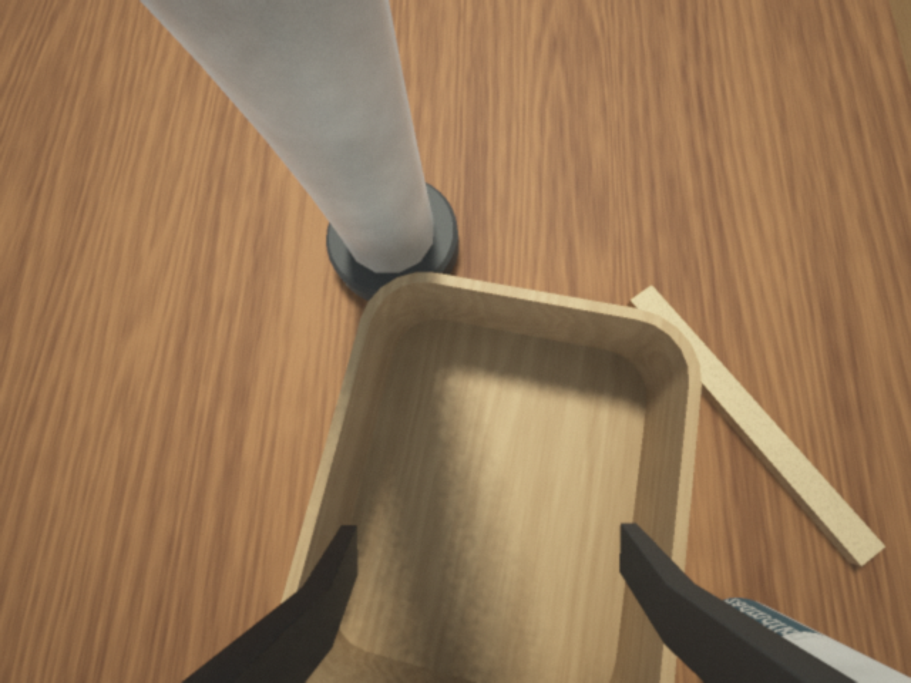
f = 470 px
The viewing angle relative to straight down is 16 degrees.
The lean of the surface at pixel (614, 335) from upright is 0 degrees.
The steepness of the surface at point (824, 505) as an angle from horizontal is 0 degrees.
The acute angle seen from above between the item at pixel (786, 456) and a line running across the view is 55 degrees.
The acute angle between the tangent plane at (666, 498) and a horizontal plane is 90 degrees.
